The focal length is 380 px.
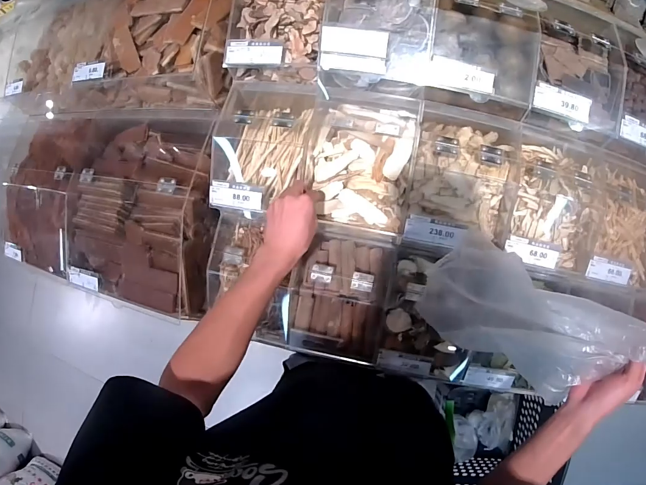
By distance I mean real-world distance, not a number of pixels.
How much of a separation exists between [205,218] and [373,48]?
1.491 ft

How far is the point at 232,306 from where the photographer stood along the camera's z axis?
45.4 centimetres

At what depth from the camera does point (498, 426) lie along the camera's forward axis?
3.372 ft

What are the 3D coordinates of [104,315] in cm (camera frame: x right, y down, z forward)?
(-113.0, 35.9, 167.4)

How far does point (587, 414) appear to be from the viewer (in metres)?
0.325

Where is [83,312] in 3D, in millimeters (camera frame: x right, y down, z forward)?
(-1294, 354, 1695)

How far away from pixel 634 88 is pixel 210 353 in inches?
32.03

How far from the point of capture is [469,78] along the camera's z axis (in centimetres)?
49.8

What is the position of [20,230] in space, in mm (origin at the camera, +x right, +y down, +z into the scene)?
(-780, -45, 734)

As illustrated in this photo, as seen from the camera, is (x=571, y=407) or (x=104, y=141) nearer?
(x=571, y=407)

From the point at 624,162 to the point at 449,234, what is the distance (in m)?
0.383

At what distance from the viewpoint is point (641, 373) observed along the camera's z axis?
0.299m

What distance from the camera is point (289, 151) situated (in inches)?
26.01

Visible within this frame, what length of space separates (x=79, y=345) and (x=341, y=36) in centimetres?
204.1

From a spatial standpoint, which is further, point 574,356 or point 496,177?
point 496,177

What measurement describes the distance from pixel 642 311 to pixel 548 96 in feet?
1.711

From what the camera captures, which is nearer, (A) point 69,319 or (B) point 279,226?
(B) point 279,226

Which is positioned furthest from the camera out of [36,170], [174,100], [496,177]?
[36,170]

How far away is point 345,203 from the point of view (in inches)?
24.48

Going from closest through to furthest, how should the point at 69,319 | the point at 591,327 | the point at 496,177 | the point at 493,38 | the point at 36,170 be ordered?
the point at 591,327 → the point at 493,38 → the point at 496,177 → the point at 36,170 → the point at 69,319

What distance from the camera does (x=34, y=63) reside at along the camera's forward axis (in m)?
0.690

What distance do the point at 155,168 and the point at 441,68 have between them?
572 mm

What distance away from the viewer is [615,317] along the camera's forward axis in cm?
30.9
